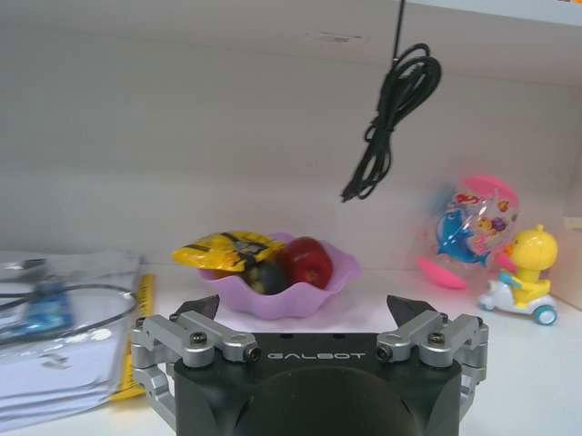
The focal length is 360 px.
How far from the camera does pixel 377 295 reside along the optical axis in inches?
19.75

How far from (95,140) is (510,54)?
0.549m

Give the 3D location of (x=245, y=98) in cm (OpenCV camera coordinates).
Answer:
(-5.9, -17.6, 51.4)

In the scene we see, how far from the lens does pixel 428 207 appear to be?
1.953ft

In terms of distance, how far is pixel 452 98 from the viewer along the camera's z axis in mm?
553

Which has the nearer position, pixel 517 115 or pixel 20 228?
pixel 20 228

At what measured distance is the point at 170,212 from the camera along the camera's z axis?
0.540 metres

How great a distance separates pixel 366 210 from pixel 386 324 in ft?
0.695

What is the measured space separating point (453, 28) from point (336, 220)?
312 mm

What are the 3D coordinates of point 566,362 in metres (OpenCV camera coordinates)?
(0.294, 0.150, 0.370)

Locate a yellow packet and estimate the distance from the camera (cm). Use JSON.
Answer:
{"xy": [228, 248], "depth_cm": 41.2}

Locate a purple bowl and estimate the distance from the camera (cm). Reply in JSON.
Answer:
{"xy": [300, 292], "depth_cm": 37.2}

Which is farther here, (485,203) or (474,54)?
(485,203)

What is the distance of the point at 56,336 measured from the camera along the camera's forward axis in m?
0.323

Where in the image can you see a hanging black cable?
(386, 119)

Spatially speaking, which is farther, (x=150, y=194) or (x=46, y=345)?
(x=150, y=194)

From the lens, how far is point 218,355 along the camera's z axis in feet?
0.413

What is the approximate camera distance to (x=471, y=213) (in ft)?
1.651

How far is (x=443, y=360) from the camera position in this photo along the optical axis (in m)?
0.119

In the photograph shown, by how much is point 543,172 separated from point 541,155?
30 mm
